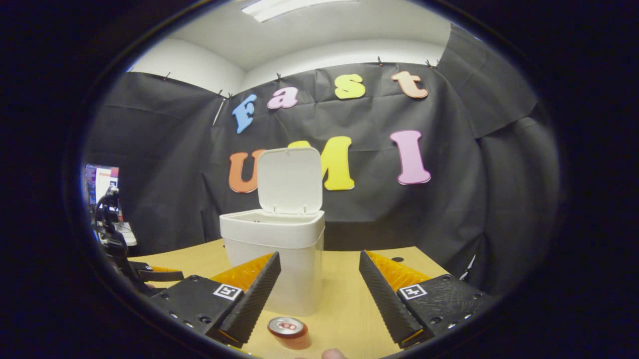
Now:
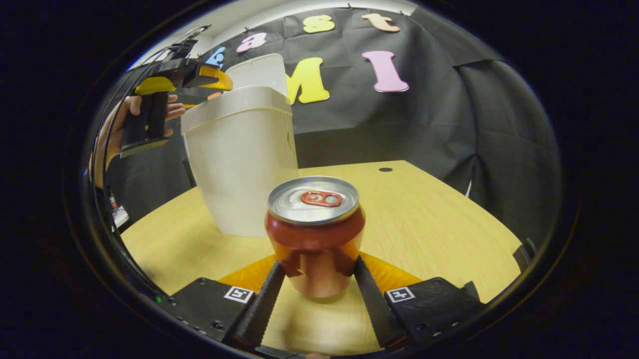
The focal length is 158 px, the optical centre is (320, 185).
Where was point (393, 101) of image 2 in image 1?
[413, 192]
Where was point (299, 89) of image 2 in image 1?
[326, 173]
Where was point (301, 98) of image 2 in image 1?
[327, 185]
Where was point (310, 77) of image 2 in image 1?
[338, 160]
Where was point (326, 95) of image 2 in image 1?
[351, 185]
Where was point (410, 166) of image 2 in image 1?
[419, 254]
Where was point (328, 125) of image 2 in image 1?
[350, 215]
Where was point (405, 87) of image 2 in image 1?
[427, 177]
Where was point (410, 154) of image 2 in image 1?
[421, 241]
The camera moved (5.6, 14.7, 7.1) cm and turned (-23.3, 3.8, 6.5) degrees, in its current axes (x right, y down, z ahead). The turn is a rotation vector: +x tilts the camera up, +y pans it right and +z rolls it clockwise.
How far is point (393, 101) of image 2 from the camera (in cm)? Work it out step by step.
In image 1: (413, 192)
Lens distortion: too large to triangulate
Depth by eye ≈ 54.3 cm
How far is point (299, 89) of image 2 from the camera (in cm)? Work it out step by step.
In image 1: (326, 173)
Lens distortion: too large to triangulate
Depth by eye ≈ 61.5 cm
